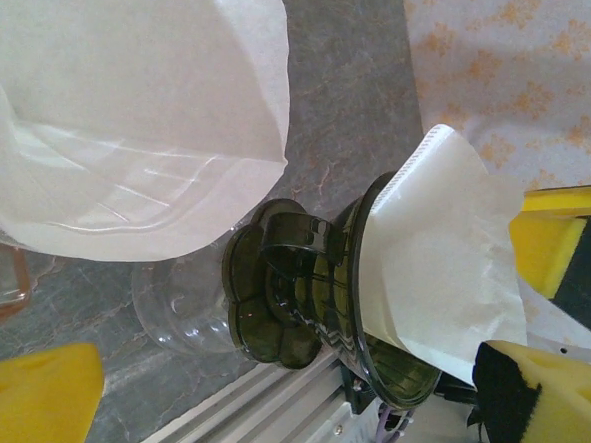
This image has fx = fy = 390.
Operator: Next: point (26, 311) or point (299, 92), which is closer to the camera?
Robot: Point (26, 311).
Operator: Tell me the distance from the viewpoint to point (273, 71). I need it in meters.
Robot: Around 0.11m.
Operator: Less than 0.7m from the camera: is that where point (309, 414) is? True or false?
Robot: True.
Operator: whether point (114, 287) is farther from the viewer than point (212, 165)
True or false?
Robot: True.
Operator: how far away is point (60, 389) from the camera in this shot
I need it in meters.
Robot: Around 0.08m.
